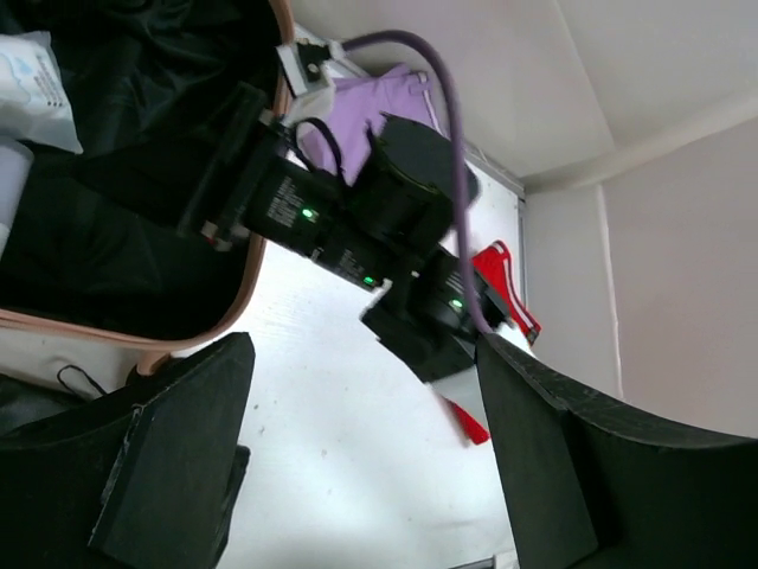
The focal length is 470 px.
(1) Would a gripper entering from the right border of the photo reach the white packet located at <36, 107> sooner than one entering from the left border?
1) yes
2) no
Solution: 2)
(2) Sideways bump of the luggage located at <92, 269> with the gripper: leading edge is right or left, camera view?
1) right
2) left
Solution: 2)
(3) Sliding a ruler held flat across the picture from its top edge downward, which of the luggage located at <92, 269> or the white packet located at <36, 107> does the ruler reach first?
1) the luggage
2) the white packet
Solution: 2)
